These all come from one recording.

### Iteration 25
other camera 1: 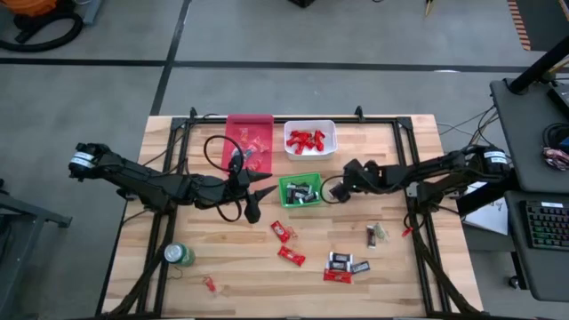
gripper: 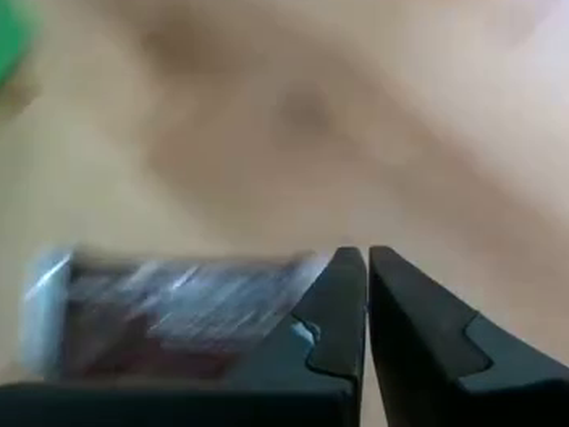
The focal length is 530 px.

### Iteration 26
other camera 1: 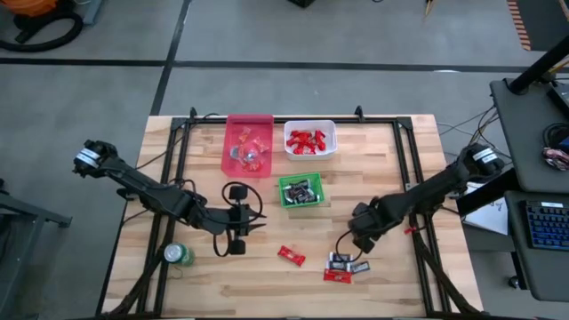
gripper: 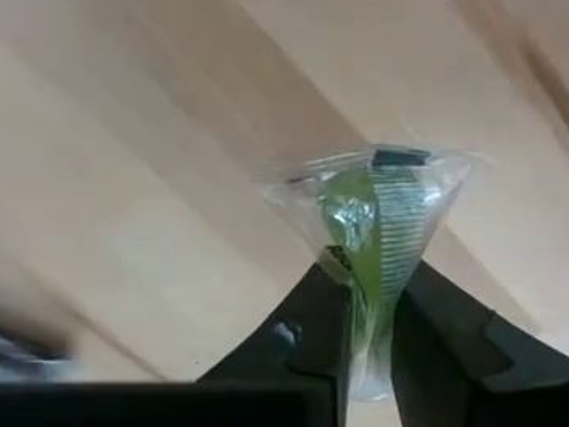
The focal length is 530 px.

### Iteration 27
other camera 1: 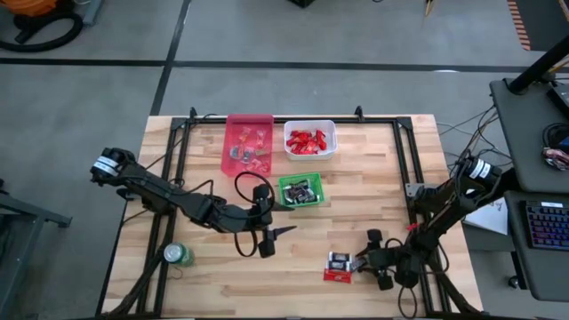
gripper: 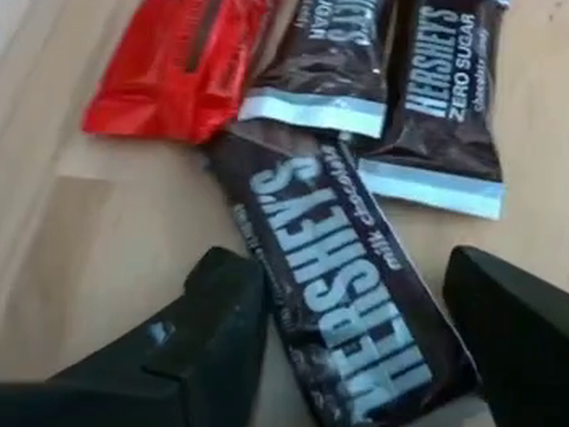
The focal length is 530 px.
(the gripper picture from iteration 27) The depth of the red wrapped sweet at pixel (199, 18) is 12.3 cm.
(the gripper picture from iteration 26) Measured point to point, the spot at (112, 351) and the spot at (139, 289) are 2.6 cm apart.
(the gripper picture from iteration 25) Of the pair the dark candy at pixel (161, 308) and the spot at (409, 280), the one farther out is the dark candy at pixel (161, 308).
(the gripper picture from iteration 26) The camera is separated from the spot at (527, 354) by 6.2 cm.
